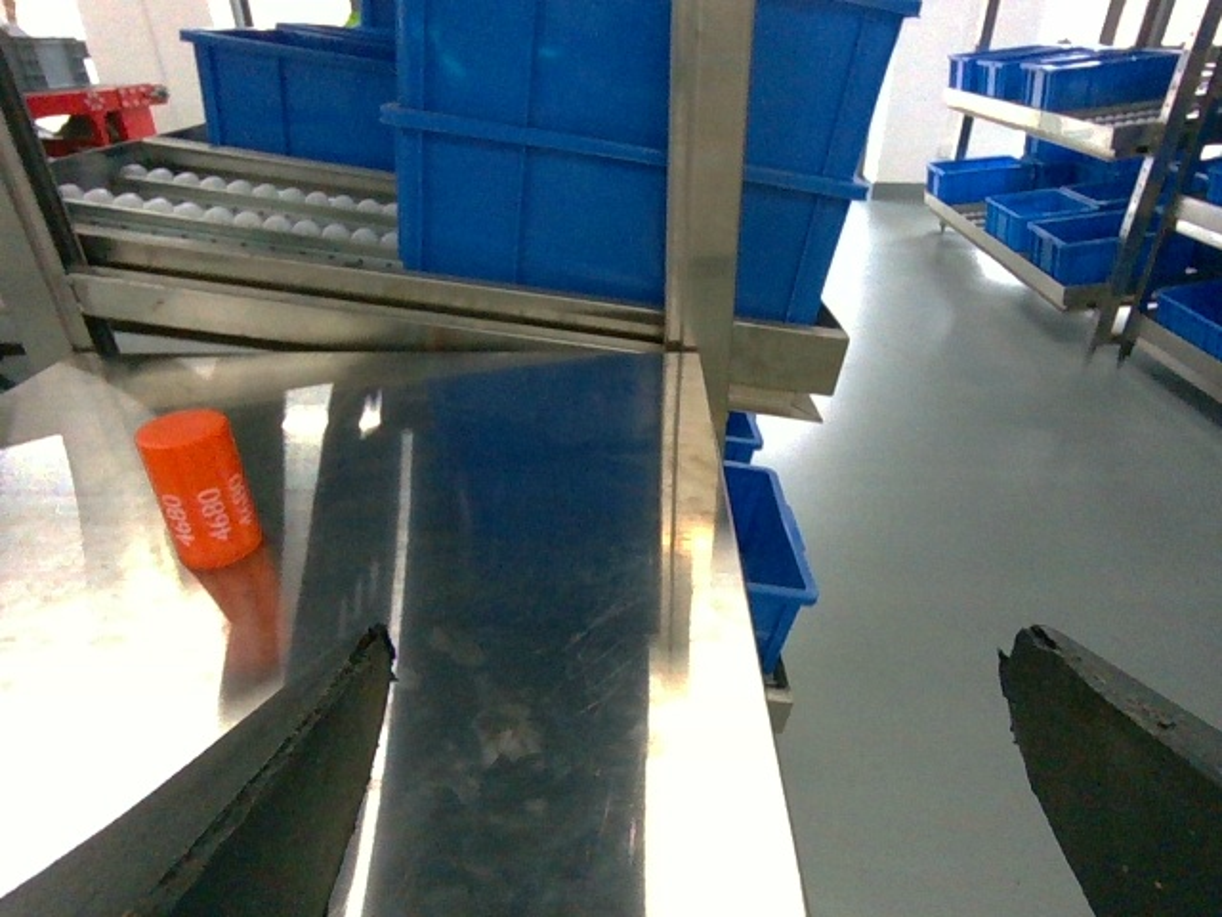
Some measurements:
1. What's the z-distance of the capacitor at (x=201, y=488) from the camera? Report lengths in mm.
~424 millimetres
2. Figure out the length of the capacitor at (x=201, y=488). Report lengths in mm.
~96 millimetres
